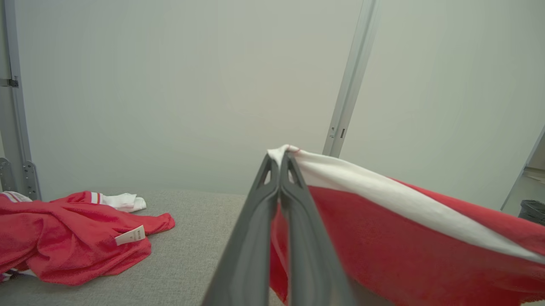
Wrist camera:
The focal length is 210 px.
In this picture, how far from the camera is point [252, 70], in centimetres? Return JSON.
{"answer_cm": 63.5}

what depth is the metal post @ [349, 76] at
(in centimetres) Return JSON.
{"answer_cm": 68.6}

From where this photo was taken, how far away is the pale wall @ [170, 85], in centimetres? Return JSON.
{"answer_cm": 61.5}

How far does the camera sit from point [331, 36], in centimetres? Return JSON.
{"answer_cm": 63.7}

